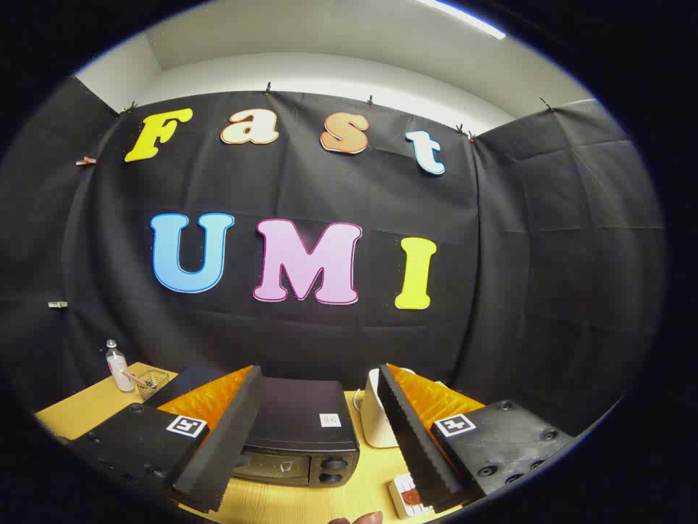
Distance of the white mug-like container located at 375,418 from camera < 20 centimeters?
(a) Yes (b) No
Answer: b
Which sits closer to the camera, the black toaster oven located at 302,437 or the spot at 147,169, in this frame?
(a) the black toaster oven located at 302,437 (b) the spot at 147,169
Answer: a
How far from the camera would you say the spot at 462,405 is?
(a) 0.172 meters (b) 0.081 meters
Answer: b
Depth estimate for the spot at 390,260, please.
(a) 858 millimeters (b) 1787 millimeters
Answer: a
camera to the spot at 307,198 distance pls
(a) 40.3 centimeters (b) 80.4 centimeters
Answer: b
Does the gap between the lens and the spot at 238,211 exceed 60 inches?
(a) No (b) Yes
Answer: a
